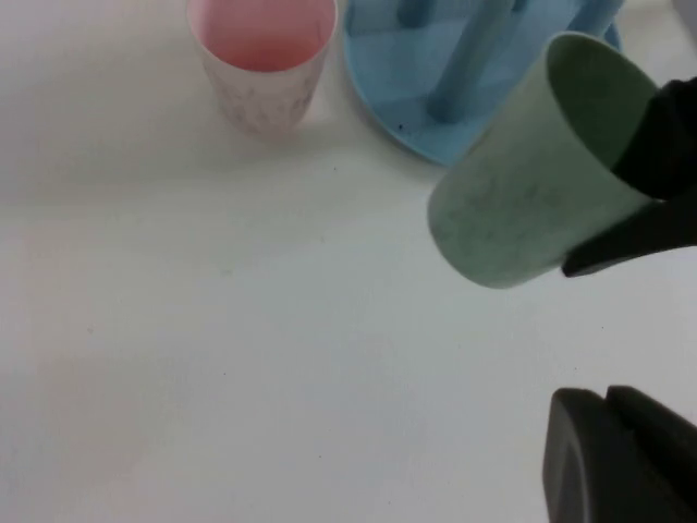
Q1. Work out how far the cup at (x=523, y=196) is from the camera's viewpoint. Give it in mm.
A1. 222

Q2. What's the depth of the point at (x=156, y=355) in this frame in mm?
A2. 373

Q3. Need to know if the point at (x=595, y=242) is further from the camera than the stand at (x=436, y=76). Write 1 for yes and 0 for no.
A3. 0

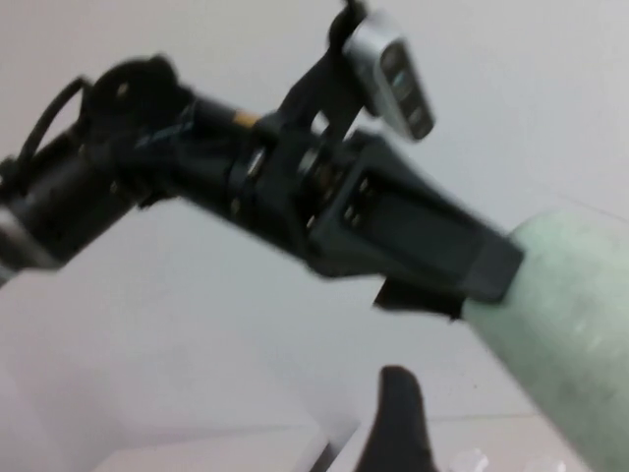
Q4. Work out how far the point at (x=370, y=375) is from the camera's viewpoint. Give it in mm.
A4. 850

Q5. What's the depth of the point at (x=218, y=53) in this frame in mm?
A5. 734

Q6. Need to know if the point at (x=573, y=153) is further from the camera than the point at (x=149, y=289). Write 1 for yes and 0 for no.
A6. 0

